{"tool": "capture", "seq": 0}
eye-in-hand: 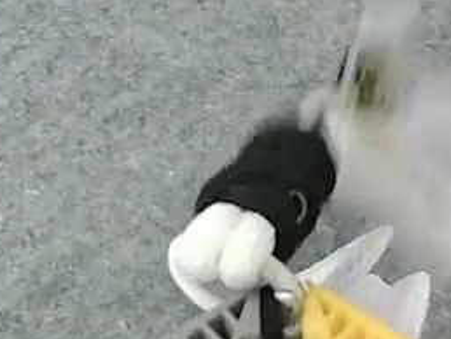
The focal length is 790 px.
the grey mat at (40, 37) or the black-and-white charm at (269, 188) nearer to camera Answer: black-and-white charm
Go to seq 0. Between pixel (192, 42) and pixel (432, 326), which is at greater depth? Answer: pixel (192, 42)
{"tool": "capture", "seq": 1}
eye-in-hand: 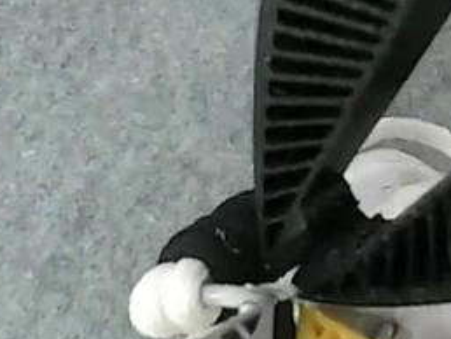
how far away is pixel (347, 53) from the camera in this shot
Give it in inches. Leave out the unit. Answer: 4.6
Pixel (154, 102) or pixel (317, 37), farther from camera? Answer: pixel (154, 102)
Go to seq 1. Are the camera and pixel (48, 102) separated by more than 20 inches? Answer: No.
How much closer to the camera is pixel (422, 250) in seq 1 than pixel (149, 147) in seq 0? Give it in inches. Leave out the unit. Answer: 10.0
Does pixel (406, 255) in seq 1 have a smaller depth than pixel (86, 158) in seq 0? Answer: Yes.
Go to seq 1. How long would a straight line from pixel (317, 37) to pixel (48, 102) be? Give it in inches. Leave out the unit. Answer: 10.3
